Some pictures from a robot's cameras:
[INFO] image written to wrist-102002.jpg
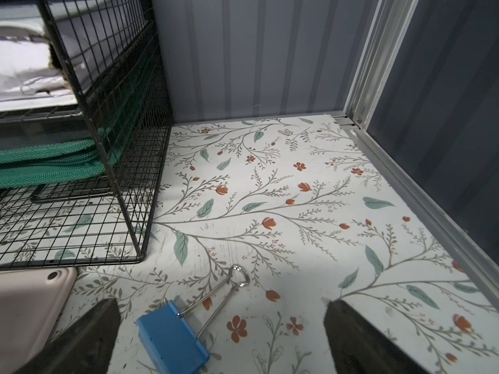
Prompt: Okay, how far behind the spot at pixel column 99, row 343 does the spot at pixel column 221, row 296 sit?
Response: 119 millimetres

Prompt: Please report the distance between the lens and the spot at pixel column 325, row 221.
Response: 261 millimetres

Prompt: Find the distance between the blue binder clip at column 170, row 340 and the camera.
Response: 155 millimetres

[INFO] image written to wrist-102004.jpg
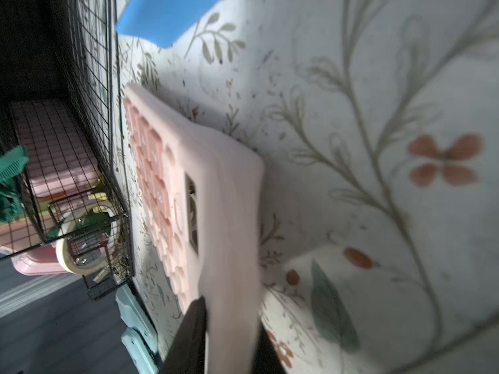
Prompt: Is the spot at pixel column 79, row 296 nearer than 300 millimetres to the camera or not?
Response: nope

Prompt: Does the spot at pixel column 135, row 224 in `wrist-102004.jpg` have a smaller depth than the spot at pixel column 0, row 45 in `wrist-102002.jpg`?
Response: nope

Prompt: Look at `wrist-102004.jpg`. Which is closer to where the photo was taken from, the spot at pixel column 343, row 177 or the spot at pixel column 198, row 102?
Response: the spot at pixel column 343, row 177

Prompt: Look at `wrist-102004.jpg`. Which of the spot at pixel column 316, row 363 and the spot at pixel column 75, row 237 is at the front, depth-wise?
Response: the spot at pixel column 316, row 363

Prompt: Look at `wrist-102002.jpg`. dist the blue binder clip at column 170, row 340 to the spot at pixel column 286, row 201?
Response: 182 millimetres

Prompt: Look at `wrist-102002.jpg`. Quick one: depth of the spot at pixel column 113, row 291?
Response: 190 millimetres

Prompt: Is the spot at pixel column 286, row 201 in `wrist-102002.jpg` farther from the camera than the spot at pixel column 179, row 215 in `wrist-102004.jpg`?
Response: yep

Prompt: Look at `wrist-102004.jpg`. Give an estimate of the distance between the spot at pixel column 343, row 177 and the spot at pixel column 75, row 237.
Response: 291 millimetres

